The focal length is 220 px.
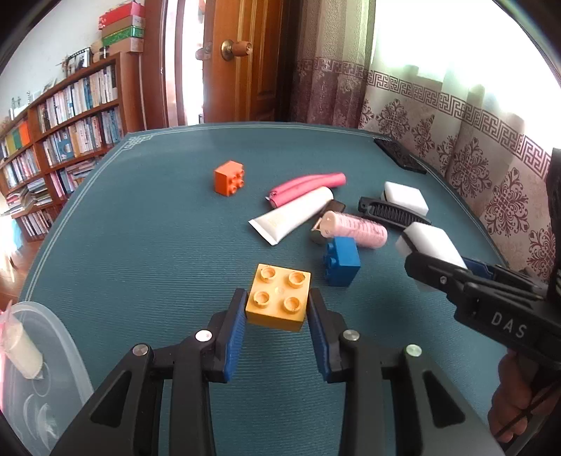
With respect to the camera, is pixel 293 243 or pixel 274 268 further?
pixel 293 243

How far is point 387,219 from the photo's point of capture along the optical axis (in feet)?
0.761

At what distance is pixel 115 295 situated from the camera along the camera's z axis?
0.149m

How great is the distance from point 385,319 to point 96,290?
0.266 metres

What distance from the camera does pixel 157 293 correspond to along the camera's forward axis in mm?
159

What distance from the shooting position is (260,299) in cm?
10.7

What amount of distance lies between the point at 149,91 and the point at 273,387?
1.376 meters

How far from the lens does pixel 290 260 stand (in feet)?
0.644

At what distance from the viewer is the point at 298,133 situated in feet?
1.460

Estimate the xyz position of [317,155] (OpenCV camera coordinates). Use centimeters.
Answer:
(7.2, -15.0, 36.0)

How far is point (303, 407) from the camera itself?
0.109m

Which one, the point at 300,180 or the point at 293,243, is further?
the point at 300,180

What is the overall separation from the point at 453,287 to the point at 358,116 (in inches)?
25.41

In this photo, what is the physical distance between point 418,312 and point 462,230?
0.704 ft

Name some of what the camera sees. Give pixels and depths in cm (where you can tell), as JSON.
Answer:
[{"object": "bookshelf", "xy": [67, 133]}, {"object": "table", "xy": [140, 246], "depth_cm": 19.1}, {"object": "wooden door", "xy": [252, 60], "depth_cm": 55.6}, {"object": "yellow brick", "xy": [278, 302], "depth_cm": 10.7}, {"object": "pink roller", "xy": [358, 228], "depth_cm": 18.7}, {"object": "clear plastic container", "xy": [70, 351]}]

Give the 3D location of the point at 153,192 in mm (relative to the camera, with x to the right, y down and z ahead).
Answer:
(-169, -66, 256)

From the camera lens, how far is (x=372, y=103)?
0.477 metres

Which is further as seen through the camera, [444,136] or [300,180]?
[444,136]
